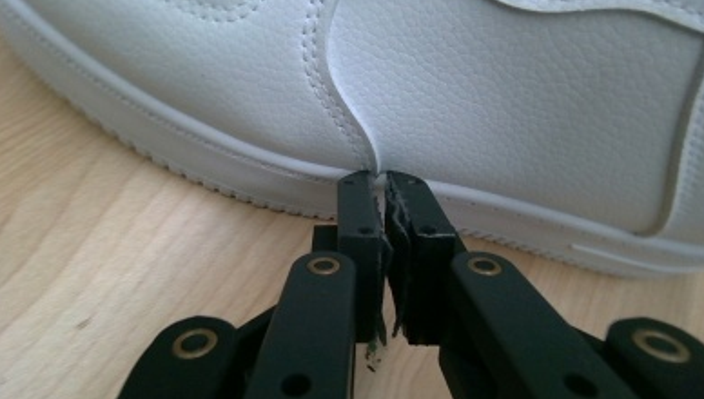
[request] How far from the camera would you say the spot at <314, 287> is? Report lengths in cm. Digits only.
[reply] 6.6
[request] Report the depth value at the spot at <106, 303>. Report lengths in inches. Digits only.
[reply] 4.0
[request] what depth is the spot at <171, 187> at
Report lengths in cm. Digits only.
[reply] 11.7
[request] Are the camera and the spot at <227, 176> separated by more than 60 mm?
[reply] Yes.
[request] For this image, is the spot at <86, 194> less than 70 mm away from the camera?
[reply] No.
